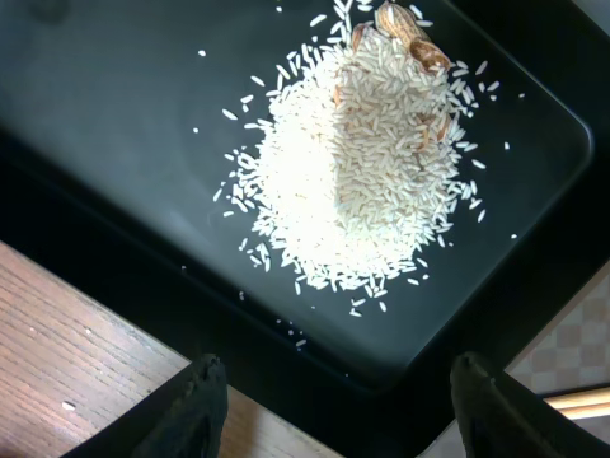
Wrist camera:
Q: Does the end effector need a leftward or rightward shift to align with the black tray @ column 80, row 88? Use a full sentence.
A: To grasp the black tray @ column 80, row 88, the jaws have to slide left.
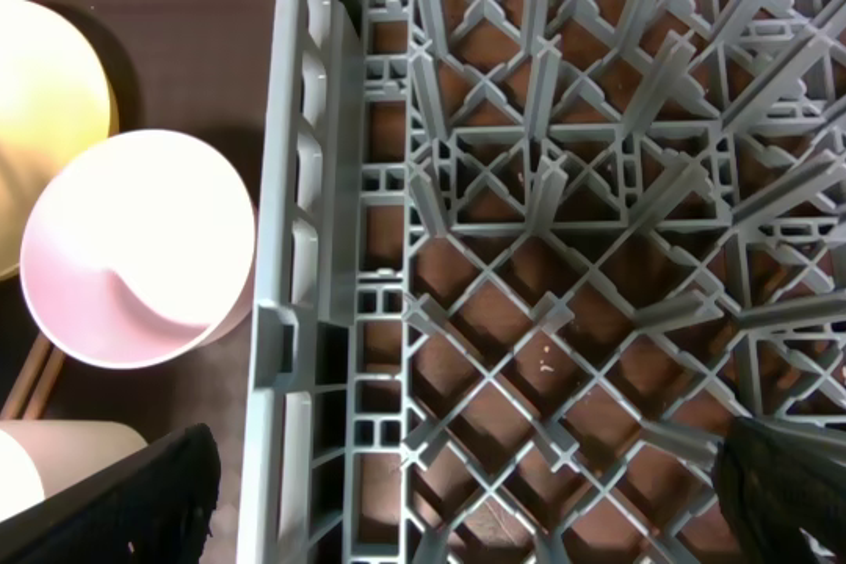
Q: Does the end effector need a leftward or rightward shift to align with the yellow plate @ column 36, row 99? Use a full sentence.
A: To grasp the yellow plate @ column 36, row 99, the jaws have to slide left.
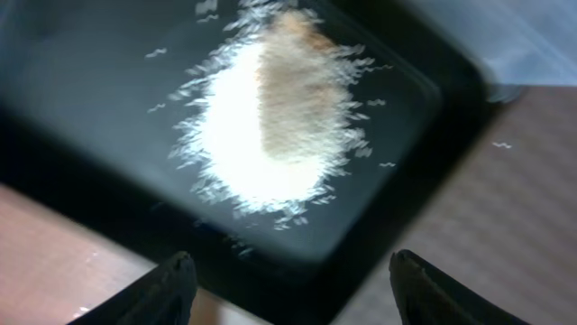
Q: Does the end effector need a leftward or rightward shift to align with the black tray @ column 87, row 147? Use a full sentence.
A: To grasp the black tray @ column 87, row 147, the jaws have to slide left.
